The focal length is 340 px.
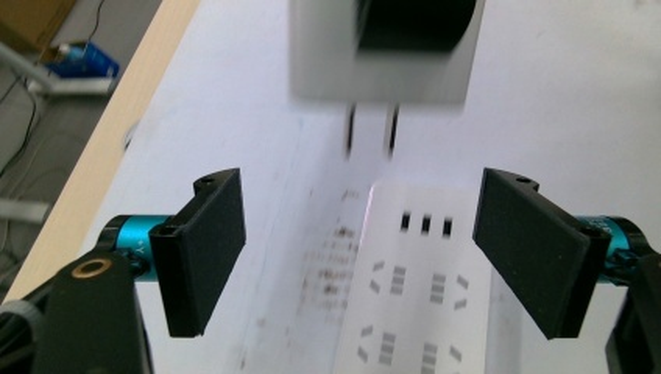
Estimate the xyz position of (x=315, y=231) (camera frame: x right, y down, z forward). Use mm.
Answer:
(-12, 36, 279)

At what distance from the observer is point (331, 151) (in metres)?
0.305

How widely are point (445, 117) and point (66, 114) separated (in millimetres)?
2013

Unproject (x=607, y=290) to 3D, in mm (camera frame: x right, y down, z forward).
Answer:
(177, 66, 215)

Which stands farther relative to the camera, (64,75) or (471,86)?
(64,75)

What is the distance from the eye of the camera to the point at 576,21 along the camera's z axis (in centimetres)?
29.5

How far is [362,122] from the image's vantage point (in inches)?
12.15

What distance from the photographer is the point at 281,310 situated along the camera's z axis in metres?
0.261

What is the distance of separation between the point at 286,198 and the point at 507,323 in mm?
191

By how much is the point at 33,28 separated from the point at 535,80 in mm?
2472

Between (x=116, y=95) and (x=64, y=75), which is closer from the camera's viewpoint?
(x=116, y=95)

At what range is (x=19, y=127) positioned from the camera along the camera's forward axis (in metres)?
1.738

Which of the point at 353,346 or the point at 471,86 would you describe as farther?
the point at 471,86

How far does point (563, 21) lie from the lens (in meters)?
0.298

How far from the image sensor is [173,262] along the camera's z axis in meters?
0.073

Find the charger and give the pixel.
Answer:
(328, 63)

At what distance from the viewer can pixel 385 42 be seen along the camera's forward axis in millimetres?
138

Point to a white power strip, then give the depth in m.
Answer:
[413,287], 0.217 m

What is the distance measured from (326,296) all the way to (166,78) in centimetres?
32.3
